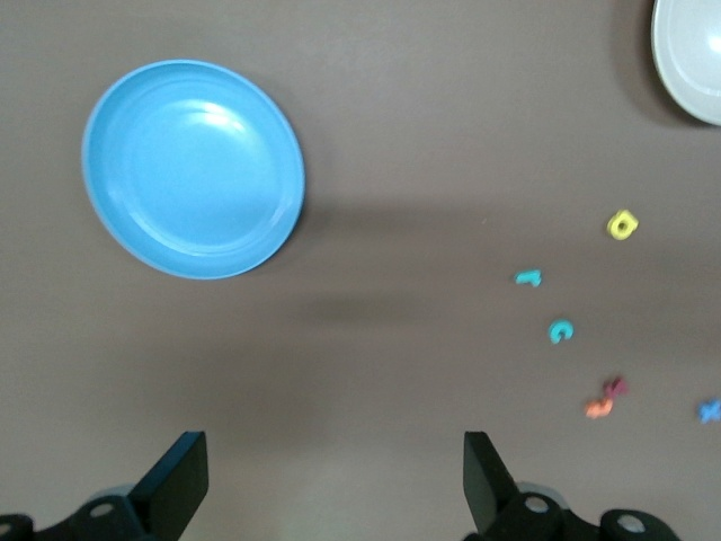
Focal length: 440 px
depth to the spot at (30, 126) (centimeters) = 39.9
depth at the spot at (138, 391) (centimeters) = 49.1
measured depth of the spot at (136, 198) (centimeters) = 41.8
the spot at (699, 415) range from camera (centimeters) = 53.8
